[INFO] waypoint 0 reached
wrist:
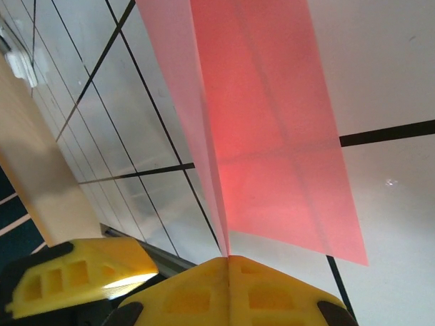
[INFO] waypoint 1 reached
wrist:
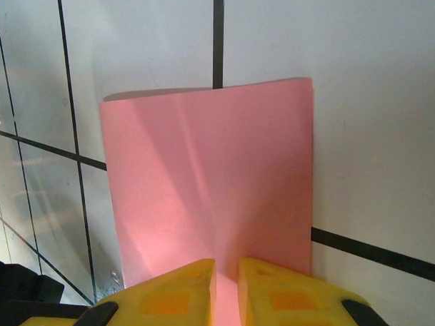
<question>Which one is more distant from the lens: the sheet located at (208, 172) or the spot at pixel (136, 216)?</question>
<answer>spot at pixel (136, 216)</answer>
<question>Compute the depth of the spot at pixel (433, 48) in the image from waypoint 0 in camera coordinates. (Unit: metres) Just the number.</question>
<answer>0.069</answer>
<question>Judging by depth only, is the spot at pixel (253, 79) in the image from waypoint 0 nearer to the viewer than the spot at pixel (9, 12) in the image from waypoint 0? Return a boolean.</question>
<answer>True</answer>
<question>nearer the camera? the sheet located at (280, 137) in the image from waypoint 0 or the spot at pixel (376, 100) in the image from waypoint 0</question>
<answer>spot at pixel (376, 100) in the image from waypoint 0</answer>
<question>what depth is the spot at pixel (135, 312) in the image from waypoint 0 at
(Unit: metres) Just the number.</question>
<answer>0.060</answer>
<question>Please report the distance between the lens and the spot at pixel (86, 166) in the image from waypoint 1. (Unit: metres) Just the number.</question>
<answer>0.152</answer>
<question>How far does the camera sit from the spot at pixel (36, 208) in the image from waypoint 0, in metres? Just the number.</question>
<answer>0.637</answer>
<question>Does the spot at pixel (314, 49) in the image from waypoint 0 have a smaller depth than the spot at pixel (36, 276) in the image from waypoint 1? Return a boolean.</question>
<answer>True</answer>
